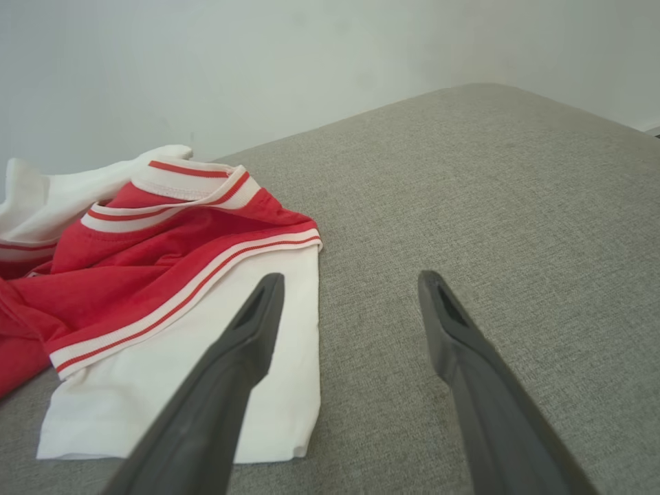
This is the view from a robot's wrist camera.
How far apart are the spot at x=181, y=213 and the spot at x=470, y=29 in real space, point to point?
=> Around 547 mm, point to point.
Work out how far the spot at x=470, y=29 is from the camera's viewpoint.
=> 512 mm from the camera.
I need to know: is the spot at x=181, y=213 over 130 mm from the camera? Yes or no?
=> yes
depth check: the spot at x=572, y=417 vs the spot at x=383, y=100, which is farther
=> The farther one is the spot at x=383, y=100.
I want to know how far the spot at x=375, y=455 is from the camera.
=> Close to 127 mm.
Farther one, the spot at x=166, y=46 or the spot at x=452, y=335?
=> The farther one is the spot at x=166, y=46.
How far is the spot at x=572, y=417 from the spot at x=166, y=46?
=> Roughly 588 mm.
